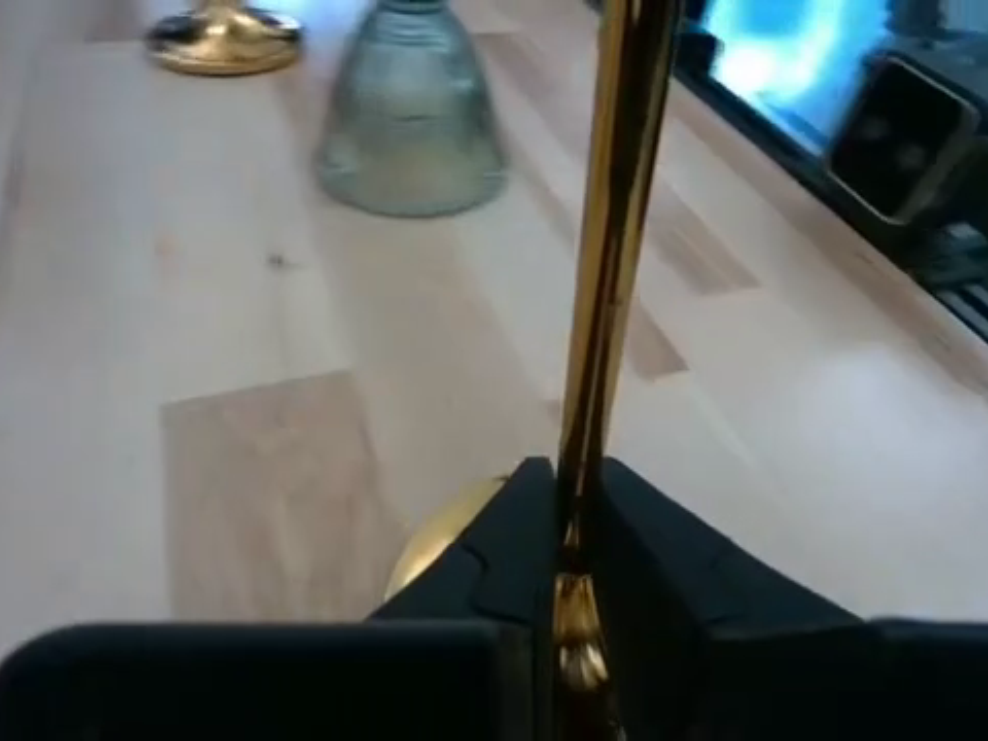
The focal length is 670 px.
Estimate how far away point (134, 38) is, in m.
0.320
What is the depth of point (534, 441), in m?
0.171
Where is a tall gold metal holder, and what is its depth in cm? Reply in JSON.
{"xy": [227, 40], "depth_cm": 29.9}
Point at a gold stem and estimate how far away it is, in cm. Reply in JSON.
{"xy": [606, 264], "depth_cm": 6.6}
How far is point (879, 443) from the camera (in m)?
0.180
